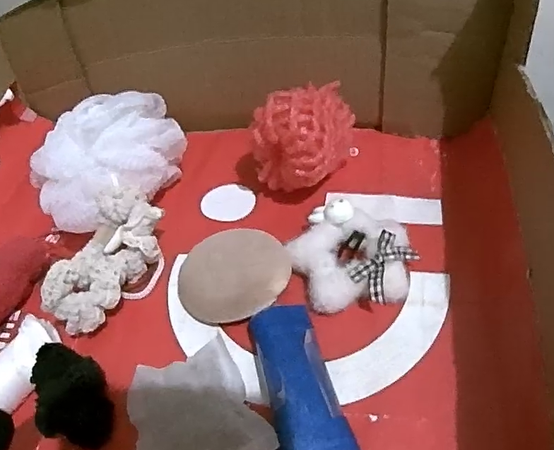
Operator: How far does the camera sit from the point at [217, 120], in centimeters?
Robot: 30.7 cm.
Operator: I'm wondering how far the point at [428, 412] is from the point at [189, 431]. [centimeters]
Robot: 9.5 cm.
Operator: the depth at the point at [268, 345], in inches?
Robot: 6.6 in.
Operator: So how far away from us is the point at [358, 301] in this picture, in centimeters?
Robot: 19.3 cm.
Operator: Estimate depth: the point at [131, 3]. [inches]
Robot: 9.8 in.
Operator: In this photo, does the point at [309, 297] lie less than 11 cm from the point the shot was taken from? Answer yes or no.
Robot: No.
